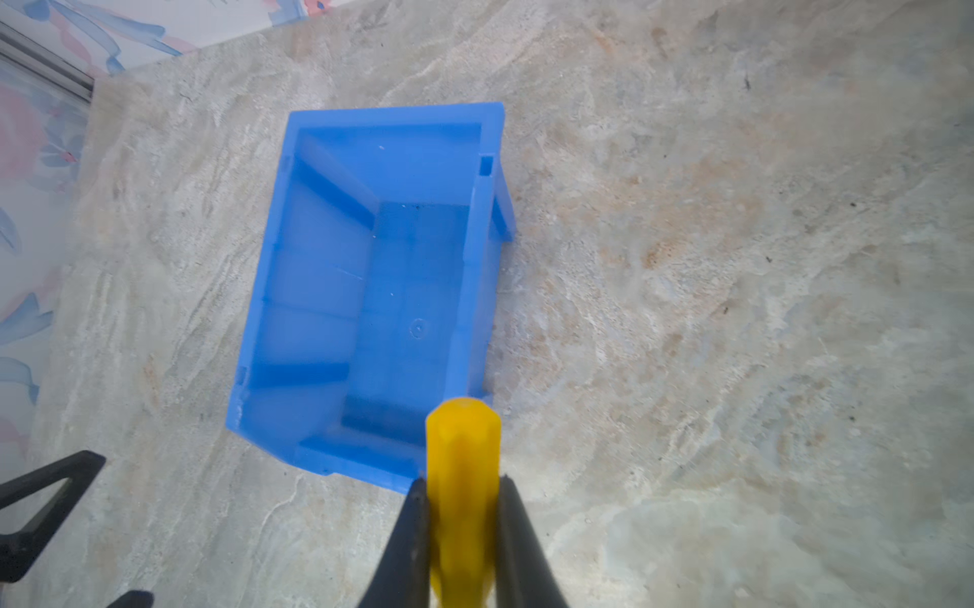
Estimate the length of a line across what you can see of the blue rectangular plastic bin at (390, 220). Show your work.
Actual span ≈ 24.6 cm
Opposite edges: (343, 473), (420, 107)
Apparent span = √((420 - 343)² + (473 - 107)²) = 374 px
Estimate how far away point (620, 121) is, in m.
0.285
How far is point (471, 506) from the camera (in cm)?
7.9
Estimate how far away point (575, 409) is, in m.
0.267
